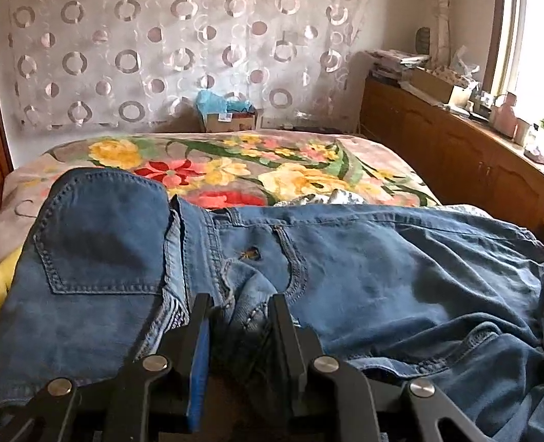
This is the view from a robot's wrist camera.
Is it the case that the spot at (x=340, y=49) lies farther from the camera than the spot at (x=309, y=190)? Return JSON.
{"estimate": true}
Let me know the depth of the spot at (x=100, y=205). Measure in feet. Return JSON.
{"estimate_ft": 0.9}
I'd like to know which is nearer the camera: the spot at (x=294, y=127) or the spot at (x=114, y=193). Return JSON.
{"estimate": "spot at (x=114, y=193)"}
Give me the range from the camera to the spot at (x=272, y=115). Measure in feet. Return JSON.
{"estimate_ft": 6.6}
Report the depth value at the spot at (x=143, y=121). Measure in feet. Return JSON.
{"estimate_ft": 5.9}
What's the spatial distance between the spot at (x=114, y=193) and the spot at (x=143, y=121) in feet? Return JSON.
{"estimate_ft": 5.7}
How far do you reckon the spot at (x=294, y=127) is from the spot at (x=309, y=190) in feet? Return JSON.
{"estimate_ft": 4.0}
